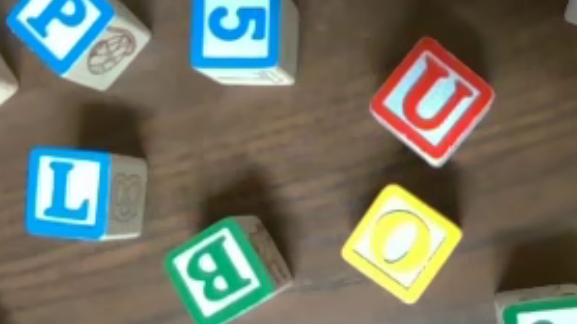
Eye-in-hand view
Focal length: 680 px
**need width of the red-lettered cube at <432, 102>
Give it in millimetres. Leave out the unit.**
32

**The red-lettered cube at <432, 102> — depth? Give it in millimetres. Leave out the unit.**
218

